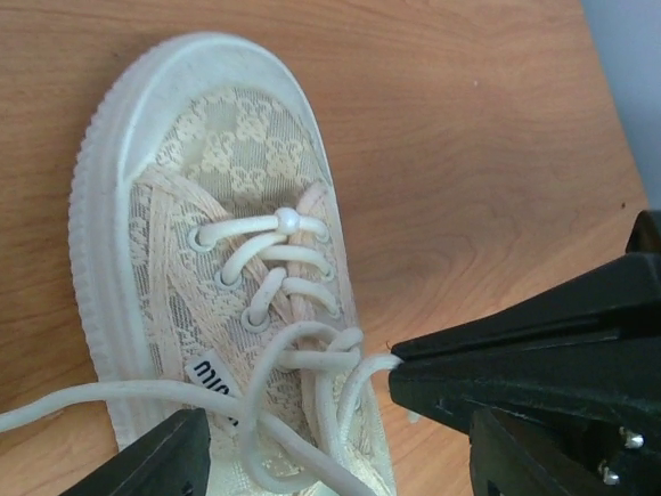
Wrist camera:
fingertips to the shoe along approach axis (centimetres)	6
end effector lateral offset to the shoe (centimetres)	left 4
